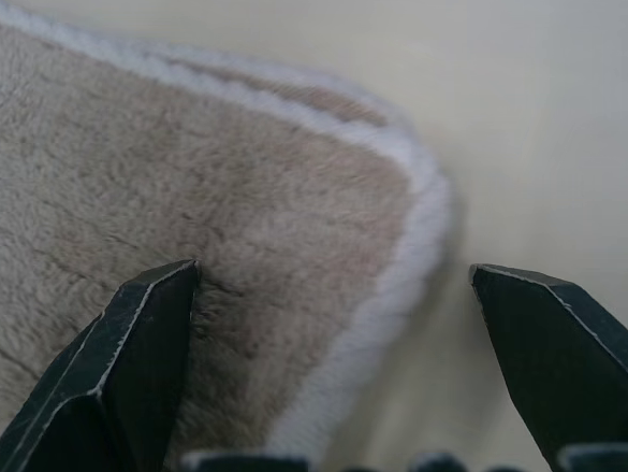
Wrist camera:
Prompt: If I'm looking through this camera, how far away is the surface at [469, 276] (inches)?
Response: Its depth is about 4.0in.

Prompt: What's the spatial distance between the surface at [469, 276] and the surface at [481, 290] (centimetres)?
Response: It comes to 0.5cm.

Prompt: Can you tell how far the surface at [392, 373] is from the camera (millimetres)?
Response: Close to 92mm.

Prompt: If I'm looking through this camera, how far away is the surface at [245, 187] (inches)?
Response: Looks like 4.1in.

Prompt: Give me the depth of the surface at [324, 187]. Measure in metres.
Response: Approximately 0.102m.

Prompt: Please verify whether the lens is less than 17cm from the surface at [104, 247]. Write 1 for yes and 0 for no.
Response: 1

